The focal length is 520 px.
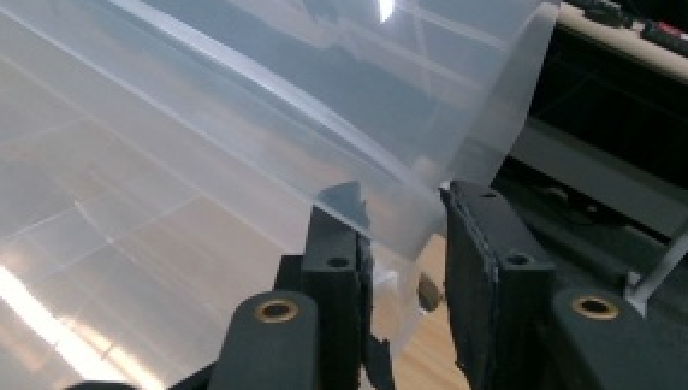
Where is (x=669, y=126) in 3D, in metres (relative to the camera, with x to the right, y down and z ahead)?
(1.092, -0.229, 1.702)

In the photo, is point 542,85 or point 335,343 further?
point 542,85

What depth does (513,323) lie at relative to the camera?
7.6cm

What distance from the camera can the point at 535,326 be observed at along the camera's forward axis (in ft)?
0.248

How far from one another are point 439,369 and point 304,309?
29.2 cm

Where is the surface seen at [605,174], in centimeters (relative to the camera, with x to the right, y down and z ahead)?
(78.8, -6.1, 154.6)

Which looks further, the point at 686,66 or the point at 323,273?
the point at 686,66

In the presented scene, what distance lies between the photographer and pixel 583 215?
199.4cm

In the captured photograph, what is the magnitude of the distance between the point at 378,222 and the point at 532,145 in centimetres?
164.8

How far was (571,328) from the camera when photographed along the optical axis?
0.066 metres

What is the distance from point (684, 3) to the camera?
1.355 meters

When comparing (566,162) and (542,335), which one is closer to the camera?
(542,335)

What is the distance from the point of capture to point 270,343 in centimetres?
6.5

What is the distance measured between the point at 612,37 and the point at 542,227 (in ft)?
2.978

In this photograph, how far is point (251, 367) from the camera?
0.061 meters

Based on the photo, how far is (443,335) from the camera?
363 millimetres

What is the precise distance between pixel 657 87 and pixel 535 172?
112.4cm
